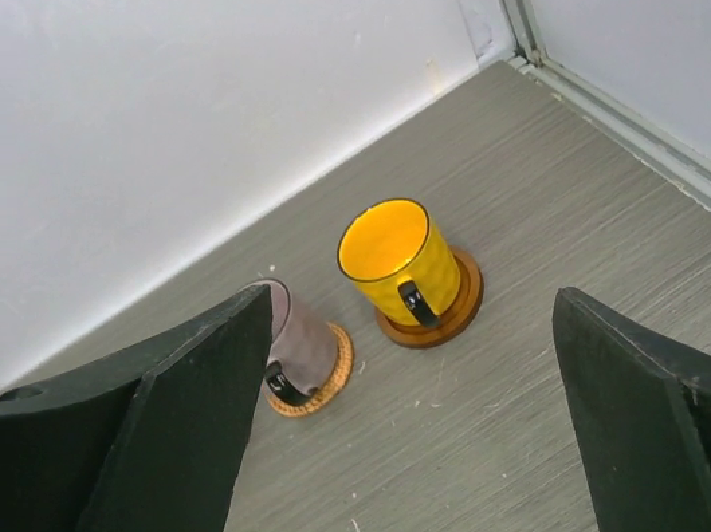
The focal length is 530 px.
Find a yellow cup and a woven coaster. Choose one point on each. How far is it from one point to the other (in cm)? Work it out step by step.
Yellow cup: at (393, 252), depth ≈ 48.2 cm
Woven coaster: at (332, 389), depth ≈ 48.2 cm
Difference in the image plane ≈ 13.7 cm
Depth difference = 48.2 − 48.2 = 0.0 cm
Total distance = √(difference in the image plane² + depth difference²) = √(13.7² + 0.0²) = 13.7 cm
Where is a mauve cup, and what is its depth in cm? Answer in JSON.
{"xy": [305, 349], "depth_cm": 45.0}
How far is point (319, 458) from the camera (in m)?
0.450
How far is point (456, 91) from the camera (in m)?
0.701
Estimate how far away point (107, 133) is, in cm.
61.0
